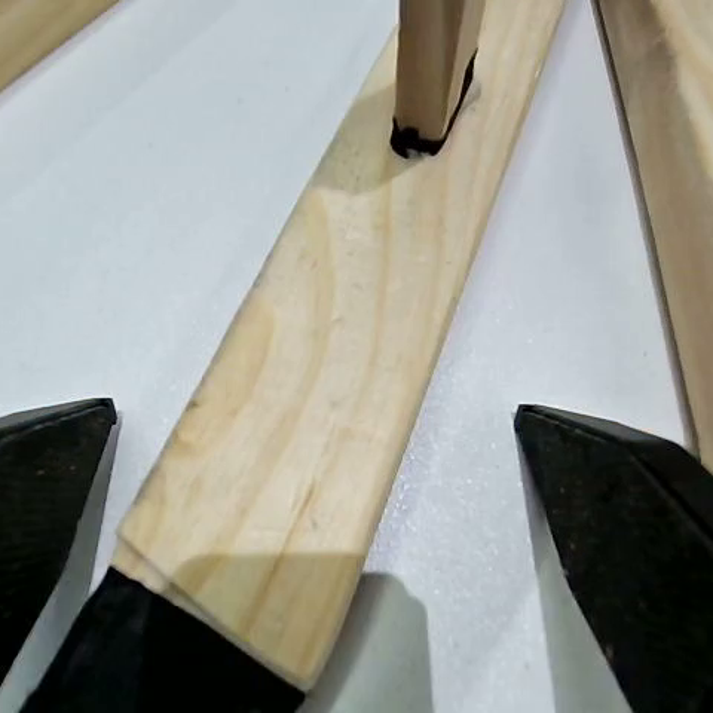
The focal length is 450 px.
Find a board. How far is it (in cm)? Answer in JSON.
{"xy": [250, 526], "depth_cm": 7.2}
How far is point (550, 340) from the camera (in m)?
0.108
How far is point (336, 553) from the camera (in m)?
0.071
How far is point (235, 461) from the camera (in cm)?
7.7
